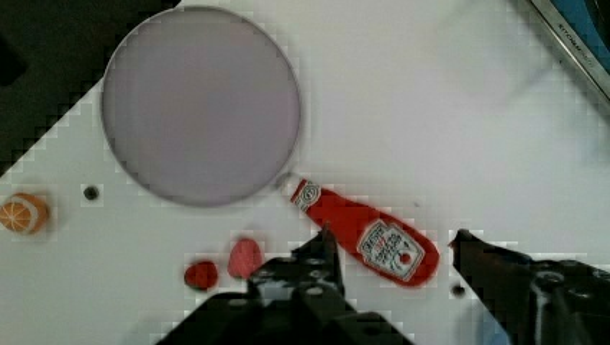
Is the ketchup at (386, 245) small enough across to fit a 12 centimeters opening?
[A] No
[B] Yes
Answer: B
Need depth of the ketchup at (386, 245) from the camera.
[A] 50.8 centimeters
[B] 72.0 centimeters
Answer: A
